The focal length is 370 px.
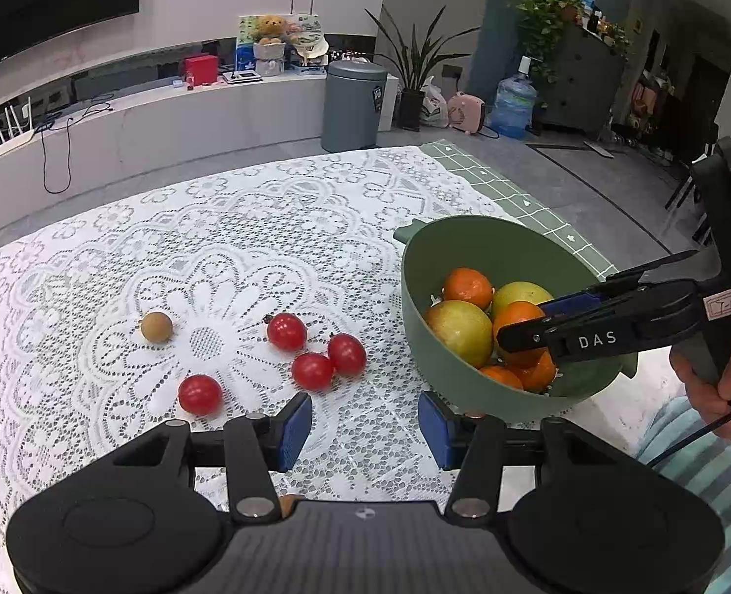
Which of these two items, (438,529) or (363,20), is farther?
(363,20)

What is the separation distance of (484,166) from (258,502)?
697 millimetres

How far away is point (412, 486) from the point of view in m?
0.228

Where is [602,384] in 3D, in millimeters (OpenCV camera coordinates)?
(167, 60, 215)

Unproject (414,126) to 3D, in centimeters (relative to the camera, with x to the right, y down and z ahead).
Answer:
(27.0, -94.5, 187.3)

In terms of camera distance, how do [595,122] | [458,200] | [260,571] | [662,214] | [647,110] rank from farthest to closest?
1. [647,110]
2. [595,122]
3. [662,214]
4. [458,200]
5. [260,571]

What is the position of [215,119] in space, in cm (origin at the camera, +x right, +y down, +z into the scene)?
(-61.7, -73.8, 130.2)

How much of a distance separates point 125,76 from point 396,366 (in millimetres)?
1750

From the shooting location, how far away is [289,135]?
153.9 cm

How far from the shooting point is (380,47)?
5.477ft

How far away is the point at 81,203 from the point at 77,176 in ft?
0.381

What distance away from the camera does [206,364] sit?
10.70 inches

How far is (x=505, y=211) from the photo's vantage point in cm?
51.8

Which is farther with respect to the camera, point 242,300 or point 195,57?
point 195,57

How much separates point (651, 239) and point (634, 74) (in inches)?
125.63

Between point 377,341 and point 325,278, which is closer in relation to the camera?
point 377,341

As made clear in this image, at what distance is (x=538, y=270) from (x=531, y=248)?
0.024 m

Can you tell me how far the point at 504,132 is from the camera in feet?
7.055

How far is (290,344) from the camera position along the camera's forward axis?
0.926ft

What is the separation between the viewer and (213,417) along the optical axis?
24.3 centimetres

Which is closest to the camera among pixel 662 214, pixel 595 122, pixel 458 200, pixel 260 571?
pixel 260 571

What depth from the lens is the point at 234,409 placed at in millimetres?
251

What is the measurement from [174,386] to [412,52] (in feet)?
6.445
